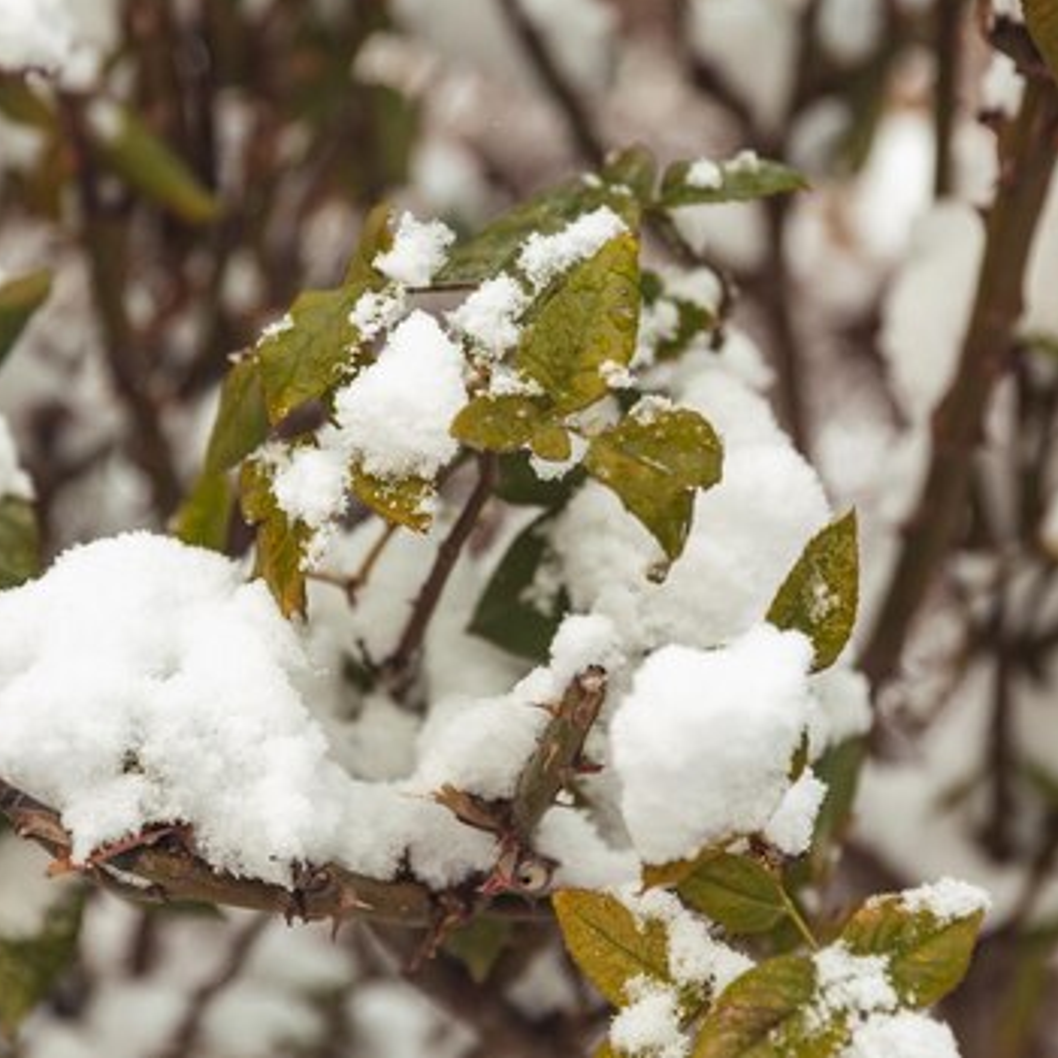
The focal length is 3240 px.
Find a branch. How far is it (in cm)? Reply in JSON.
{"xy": [176, 860], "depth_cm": 73.5}
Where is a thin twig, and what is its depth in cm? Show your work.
Location: (433, 587)
Edge pixels: (391, 696), (491, 454)
Size in pixels = sqrt((491 - 391)**2 + (696 - 454)**2) = 262 px
Real size ~ 6.8 cm
Distance from the camera = focal length * real size / size in pixels = 3240 * 6.8 / 262 = 84.1 cm
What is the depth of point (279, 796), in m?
0.736
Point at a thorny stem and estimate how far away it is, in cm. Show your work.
Location: (971, 370)
Edge pixels: (881, 684), (1050, 86)
Size in pixels = sqrt((1050 - 881)**2 + (684 - 86)**2) = 621 px
Real size ~ 17.8 cm
Distance from the camera = focal length * real size / size in pixels = 3240 * 17.8 / 621 = 92.9 cm
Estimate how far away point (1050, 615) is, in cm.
123.3
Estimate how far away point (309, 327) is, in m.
0.757
